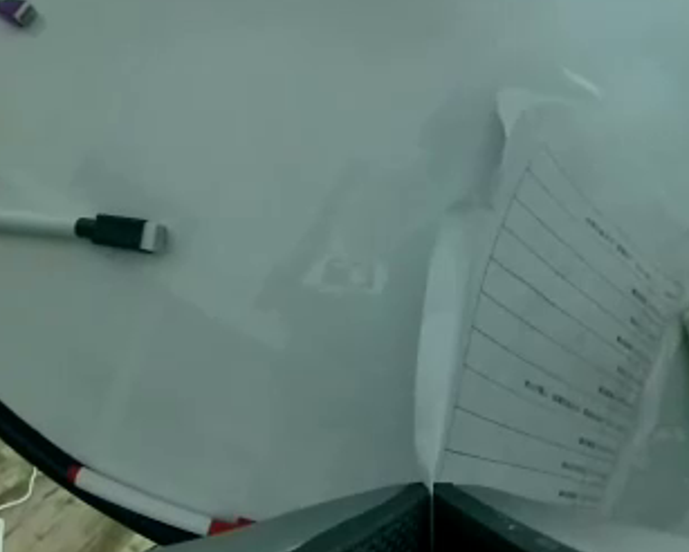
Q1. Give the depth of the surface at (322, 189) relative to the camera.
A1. It's 15.9 centimeters away.

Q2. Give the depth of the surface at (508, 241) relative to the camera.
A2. It's 14.6 centimeters away.

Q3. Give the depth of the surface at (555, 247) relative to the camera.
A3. It's 14.8 centimeters away.

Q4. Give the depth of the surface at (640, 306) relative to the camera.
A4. It's 15.1 centimeters away.

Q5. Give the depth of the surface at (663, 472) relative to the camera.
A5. It's 14.7 centimeters away.

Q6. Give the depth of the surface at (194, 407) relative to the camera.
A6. It's 14.4 centimeters away.

